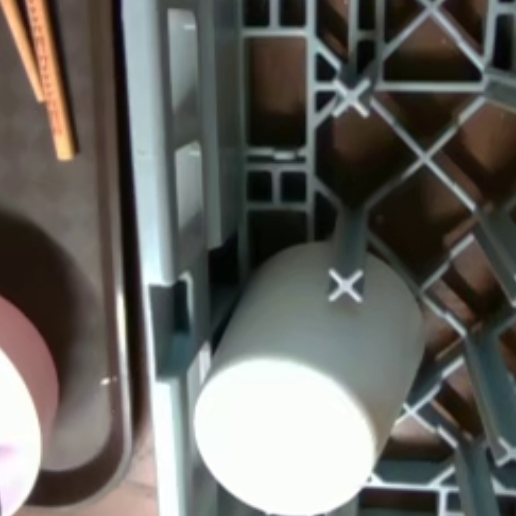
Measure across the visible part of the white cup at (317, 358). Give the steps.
True size ≈ 9.0 cm
Endpoints: (251, 504), (366, 253)
Apparent size = √((366 - 251)² + (504 - 253)²) = 276 px
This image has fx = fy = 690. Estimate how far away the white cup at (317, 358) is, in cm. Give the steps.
Depth = focal length · true size / apparent size = 690 · 9.0 / 276 = 22.5 cm
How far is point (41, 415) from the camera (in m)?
0.289
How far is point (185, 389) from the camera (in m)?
0.221
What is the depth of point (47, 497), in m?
0.346
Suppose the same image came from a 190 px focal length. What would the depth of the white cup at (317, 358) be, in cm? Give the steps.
Depth = focal length · true size / apparent size = 190 · 9.0 / 276 = 6.2 cm
